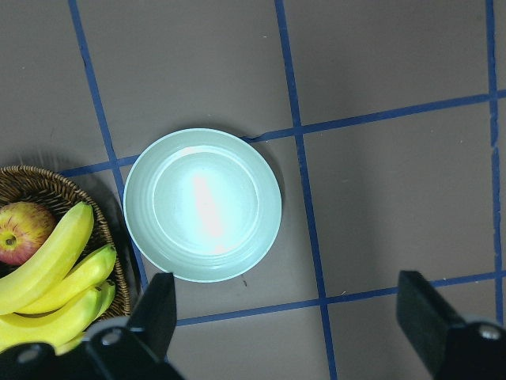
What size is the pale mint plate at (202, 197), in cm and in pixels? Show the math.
Real span ≈ 19.5 cm
Opposite edges: (123, 205), (281, 205)
Span in pixels = 281 - 123 = 158 px
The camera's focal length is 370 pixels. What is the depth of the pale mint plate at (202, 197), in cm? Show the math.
Depth = focal length * real span / span in pixels = 370 * 19.5 / 158 = 45.7 cm
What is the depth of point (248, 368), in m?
0.54
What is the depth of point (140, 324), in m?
0.11
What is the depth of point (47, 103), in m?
0.46
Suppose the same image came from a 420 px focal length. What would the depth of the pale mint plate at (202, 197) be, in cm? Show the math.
Depth = focal length * real span / span in pixels = 420 * 19.5 / 158 = 51.8 cm
